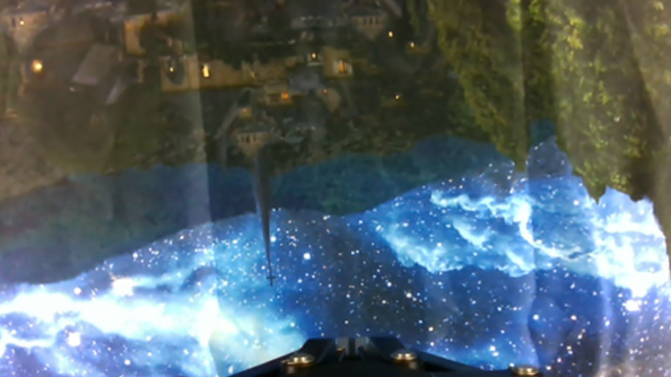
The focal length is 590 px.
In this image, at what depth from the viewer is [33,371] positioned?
396 mm

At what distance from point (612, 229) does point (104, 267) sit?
0.323 meters

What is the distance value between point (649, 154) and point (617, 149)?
0.065 feet

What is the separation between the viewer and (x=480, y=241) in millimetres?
373

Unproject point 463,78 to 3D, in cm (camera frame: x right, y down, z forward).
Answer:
(7.9, -6.8, 36.6)

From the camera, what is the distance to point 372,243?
37.7cm

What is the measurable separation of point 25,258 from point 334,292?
0.200 m

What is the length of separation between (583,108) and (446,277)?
0.443 feet

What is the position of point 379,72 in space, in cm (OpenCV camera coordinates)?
(2.7, -7.2, 36.8)

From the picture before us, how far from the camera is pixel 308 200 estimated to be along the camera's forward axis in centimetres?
37.7

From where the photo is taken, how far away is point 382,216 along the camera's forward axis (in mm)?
375

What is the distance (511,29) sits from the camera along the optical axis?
14.26 inches

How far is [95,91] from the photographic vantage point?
379mm

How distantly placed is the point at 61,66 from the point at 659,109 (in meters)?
0.372

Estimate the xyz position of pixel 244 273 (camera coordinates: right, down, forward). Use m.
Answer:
(-0.059, 0.055, 0.383)

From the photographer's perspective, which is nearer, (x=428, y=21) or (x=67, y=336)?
(x=428, y=21)

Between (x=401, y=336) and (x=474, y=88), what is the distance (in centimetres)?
16.4

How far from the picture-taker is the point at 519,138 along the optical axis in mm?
367

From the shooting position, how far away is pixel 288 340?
385mm
